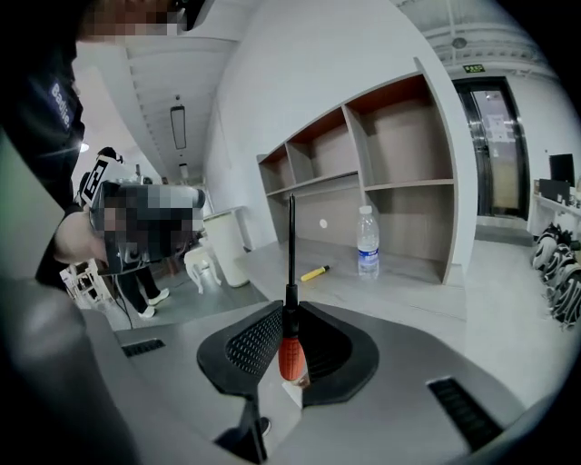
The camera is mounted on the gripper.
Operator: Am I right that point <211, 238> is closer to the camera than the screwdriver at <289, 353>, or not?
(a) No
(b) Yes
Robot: a
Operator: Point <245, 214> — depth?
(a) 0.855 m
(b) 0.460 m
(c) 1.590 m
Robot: c
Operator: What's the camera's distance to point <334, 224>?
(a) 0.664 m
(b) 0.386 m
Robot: a
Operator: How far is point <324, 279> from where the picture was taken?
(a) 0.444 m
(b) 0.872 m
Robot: a
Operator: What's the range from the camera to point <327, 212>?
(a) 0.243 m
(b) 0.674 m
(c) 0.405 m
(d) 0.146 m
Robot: b
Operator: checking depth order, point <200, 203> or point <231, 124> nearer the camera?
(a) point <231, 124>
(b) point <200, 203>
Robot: b
